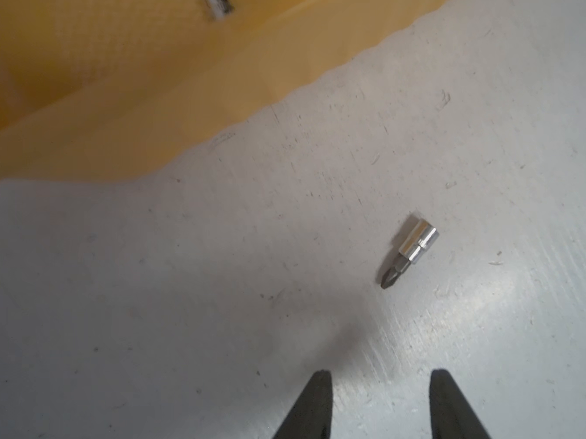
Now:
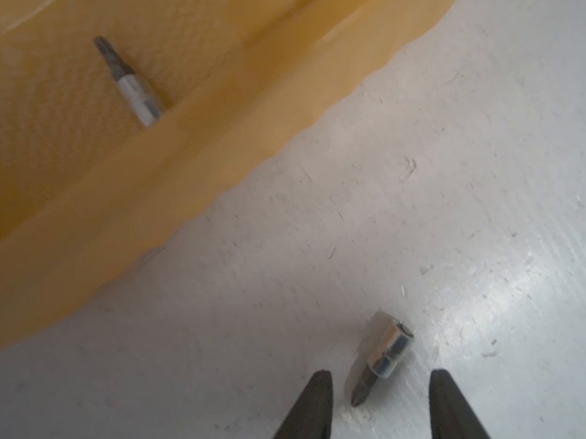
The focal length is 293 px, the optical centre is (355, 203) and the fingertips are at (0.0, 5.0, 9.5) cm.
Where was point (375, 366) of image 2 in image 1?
[406, 252]
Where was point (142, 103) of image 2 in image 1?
[221, 11]
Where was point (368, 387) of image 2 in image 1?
[398, 271]
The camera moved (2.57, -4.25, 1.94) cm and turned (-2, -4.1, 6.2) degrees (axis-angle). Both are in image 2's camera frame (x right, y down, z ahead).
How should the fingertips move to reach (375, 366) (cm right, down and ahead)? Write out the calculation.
Same point in image 1: (406, 252)
Lens distortion: small
Corrected for the turn = (406, 252) rotated by (2, 4.1, -6.2) degrees = (432, 235)
Disparity in y = 235 - 366 = -131 px
Pixels from centre = 235 - 203 = 32 px
Depth = (focal length * move down - pixels from centre * move ahead) / disparity = (293 * (-4.25) - 32 * 1.94) / (-131) = (-1245.25 - 62.08) / (-131) = -1307.33 / (-131) = 10.0 cm
Right of the camera ~ 0.7 cm
Down from the camera ~ 5.2 cm
Offset = (right, down, depth) - fingertips = (0.7, 5.2, 10.0) - (0.0, 5.0, 9.5) = (0.7, 0.2, 0.5) cm
Between the fingers? yes
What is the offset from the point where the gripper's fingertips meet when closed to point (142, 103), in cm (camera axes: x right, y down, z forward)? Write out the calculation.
Same point in image 1: (221, 11)
Lens distortion: small
Corrected for the turn = (221, 11) rotated by (2, 4.1, -6.2) degrees = (223, 17)
Disparity in y = 17 - 103 = -86 px
Pixels from centre = 17 - 203 = -186 px
Depth = (focal length * move down - pixels from centre * move ahead) / disparity = (293 * (-4.25) - (-186) * 1.94) / (-86) = (-1245.25 - (-360.84)) / (-86) = -884.41 / (-86) = 10.3 cm
Right of the camera ~ -7.5 cm
Down from the camera ~ -3.3 cm
Offset = (right, down, depth) - fingertips = (-7.5, -3.3, 10.3) - (0.0, 5.0, 9.5) = (-7.5, -8.3, 0.8) cm
Between the fingers? no
